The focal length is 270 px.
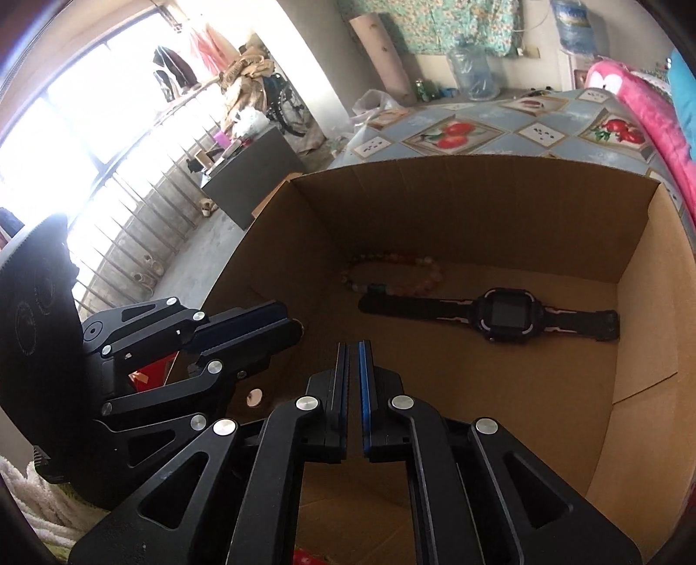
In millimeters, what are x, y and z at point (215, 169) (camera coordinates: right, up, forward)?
(-784, 652, 1248)

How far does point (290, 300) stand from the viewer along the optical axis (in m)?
0.23

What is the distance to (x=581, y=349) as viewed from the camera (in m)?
0.12

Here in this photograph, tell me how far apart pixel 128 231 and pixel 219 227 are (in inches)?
36.86

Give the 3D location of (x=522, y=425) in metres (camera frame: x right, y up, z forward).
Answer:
(0.100, -0.084, 0.121)

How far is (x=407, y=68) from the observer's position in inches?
58.11

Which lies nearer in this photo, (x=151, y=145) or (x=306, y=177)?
(x=306, y=177)

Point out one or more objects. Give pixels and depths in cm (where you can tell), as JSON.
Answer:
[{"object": "watch", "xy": [504, 317], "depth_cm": 15.6}, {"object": "box", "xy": [643, 304]}, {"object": "bead bracelet", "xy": [392, 272]}]

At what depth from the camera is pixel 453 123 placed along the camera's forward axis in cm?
33.8

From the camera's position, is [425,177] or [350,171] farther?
[350,171]

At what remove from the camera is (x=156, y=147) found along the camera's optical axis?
5.298 feet

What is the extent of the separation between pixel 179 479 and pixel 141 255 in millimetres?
2582

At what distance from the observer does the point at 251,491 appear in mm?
43

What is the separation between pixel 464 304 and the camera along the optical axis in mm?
182

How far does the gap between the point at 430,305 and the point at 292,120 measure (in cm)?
218.6

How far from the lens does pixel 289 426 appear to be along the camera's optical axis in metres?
0.07

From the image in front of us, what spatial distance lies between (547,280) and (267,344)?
194 mm

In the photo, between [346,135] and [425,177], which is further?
[346,135]
